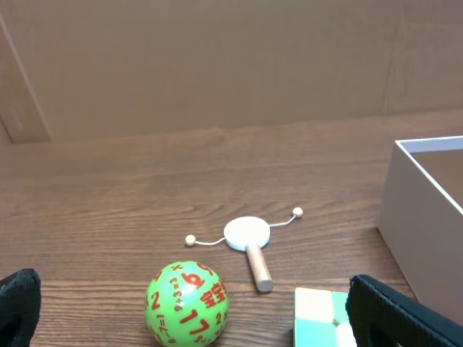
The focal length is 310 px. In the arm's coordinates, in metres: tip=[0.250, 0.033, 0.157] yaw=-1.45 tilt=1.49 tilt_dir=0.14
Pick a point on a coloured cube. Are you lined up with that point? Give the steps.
Coloured cube: pixel (323, 316)
Spot straight below the gripper: below the image
Offset right in the image: about 0.070 m
Offset up in the image: about 0.064 m
Image right, in the arm's axes = (cos(yaw), sin(yaw)) = (cos(-1.45), sin(-1.45)) = (0.121, -0.993)
Image up, in the arm's axes = (-sin(yaw), cos(yaw)) = (0.993, 0.121)
Move = offset right * image right + offset up * image up = 0.070 * (0.121, -0.993) + 0.064 * (0.993, 0.121) = (0.072, -0.062) m
Target = tip + move = (0.250, 0.033) + (0.072, -0.062) = (0.322, -0.029) m
Length of the move = sqrt(0.072^2 + (-0.062)^2) = 0.095 m
Lined up (within 0.02 m)? 0.095 >= 0.02, so no
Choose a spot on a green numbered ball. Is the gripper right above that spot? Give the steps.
Green numbered ball: pixel (187, 303)
Spot straight below the gripper: below the image
Offset right in the image: about -0.019 m
Offset up in the image: about 0.075 m
Image right, in the arm's axes = (cos(yaw), sin(yaw)) = (cos(-1.45), sin(-1.45)) = (0.121, -0.993)
Image up, in the arm's axes = (-sin(yaw), cos(yaw)) = (0.993, 0.121)
Move = offset right * image right + offset up * image up = -0.019 * (0.121, -0.993) + 0.075 * (0.993, 0.121) = (0.072, 0.028) m
Target = tip + move = (0.250, 0.033) + (0.072, 0.028) = (0.322, 0.061) m
Length of the move = sqrt(0.072^2 + 0.028^2) = 0.077 m
Lined up (within 0.02 m)? 0.077 >= 0.02, so no
